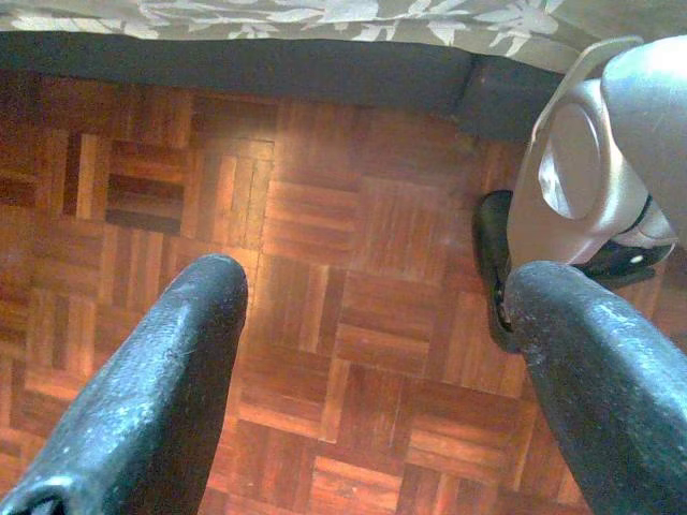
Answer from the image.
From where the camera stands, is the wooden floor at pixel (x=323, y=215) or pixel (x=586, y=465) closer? pixel (x=586, y=465)
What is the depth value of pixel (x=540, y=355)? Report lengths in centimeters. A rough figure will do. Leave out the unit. 9
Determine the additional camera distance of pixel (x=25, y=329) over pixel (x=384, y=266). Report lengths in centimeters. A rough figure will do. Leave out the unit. 12
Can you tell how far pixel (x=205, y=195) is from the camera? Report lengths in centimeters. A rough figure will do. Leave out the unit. 65
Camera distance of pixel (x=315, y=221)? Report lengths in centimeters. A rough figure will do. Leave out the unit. 62
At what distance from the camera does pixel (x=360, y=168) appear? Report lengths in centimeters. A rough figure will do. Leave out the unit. 60
